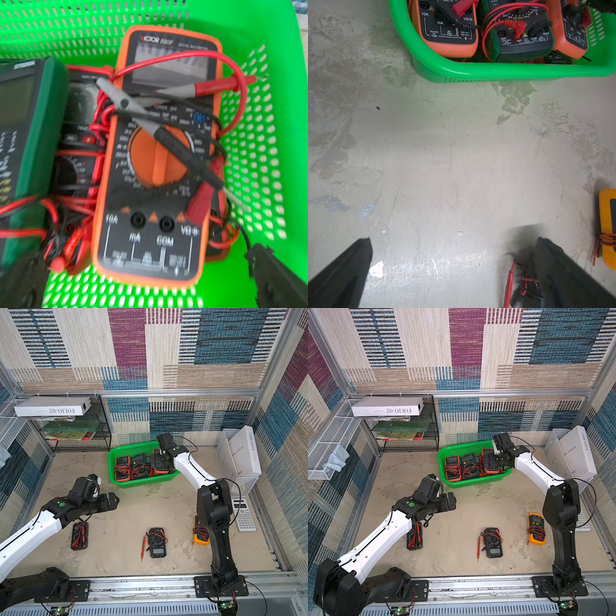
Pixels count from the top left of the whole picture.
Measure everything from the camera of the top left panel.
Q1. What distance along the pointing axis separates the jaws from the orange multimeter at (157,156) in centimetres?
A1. Around 6.4cm

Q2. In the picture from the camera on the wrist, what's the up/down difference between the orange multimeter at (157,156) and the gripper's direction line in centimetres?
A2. 1.4cm up

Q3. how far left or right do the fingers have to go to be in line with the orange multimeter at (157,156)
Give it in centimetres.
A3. 0.5cm to the right

